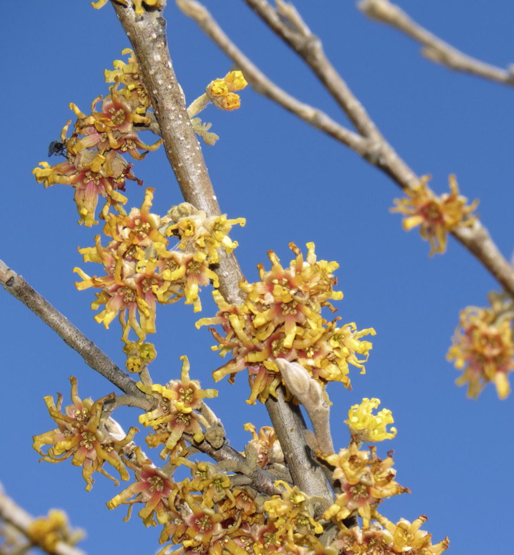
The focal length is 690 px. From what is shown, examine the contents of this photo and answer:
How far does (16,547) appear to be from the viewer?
3.86 feet

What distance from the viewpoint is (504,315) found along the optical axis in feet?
5.04

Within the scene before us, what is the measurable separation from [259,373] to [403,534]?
0.93m

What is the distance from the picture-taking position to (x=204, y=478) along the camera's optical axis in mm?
2996

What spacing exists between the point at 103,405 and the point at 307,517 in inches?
39.9

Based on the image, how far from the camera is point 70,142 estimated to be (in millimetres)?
3271

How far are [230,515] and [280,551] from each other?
1.03ft

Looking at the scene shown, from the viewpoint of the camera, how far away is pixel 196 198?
3154 millimetres

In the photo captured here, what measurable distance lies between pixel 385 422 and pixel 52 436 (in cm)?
147

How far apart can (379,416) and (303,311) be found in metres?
0.52

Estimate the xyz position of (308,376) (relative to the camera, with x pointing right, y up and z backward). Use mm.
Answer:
(193, -374, -2600)

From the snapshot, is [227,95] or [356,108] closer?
[356,108]

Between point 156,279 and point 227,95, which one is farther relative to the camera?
point 227,95

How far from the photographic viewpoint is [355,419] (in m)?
2.76

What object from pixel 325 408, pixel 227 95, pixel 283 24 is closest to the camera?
pixel 283 24

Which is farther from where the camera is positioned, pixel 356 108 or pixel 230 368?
pixel 230 368

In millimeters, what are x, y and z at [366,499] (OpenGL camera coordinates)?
(425, -863, -2689)

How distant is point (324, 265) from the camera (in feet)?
9.59

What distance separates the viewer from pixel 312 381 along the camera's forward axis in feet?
8.57

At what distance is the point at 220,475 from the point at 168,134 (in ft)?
5.01

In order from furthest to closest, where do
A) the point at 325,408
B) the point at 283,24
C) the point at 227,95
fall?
the point at 227,95 > the point at 325,408 > the point at 283,24

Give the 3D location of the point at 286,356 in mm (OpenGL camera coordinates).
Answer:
(124, -329, -2867)

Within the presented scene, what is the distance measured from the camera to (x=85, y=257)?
114 inches
